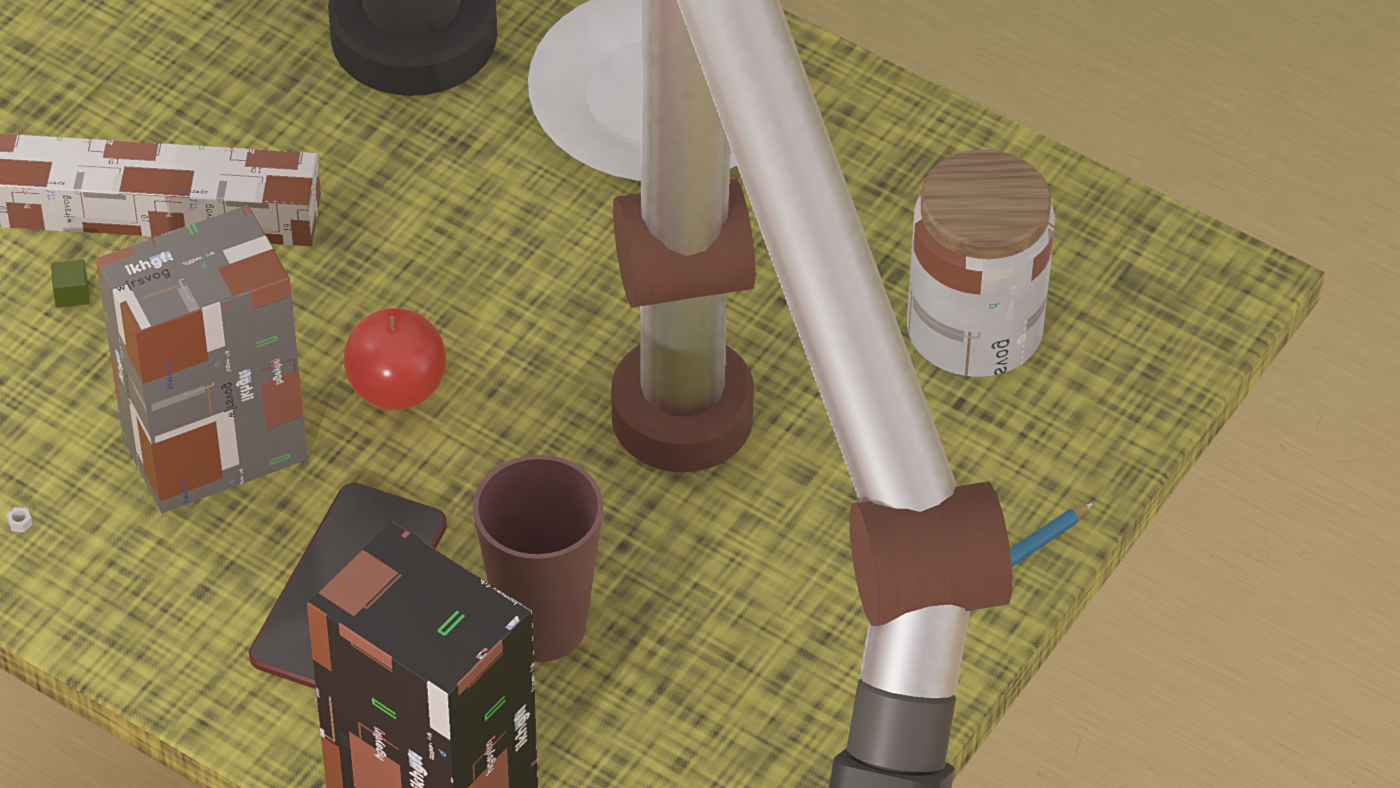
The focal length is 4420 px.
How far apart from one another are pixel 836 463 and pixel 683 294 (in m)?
0.181

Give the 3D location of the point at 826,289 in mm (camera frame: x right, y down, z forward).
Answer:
(65, -54, 2267)

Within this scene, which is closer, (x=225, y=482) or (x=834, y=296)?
(x=834, y=296)

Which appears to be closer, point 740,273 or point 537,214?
point 740,273

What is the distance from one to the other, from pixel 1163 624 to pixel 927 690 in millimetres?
1096

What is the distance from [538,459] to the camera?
8.220 ft

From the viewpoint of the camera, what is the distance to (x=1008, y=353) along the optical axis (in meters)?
2.674

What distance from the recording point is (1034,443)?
2.661 m

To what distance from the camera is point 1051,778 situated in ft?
10.657

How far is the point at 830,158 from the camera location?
2284 millimetres

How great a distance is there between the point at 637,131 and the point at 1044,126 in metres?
0.905

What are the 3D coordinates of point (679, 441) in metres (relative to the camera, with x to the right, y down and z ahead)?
(-0.012, 0.028, 2.619)

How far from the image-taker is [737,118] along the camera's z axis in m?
2.282

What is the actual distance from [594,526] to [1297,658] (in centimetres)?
99.1

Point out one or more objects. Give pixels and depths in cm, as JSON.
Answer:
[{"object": "cup", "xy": [542, 544], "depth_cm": 255.6}, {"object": "jar", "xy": [980, 263], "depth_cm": 260.8}]

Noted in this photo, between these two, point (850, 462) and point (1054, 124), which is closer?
point (850, 462)

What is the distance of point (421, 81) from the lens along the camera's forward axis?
2820mm

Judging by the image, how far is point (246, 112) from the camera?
282.5cm
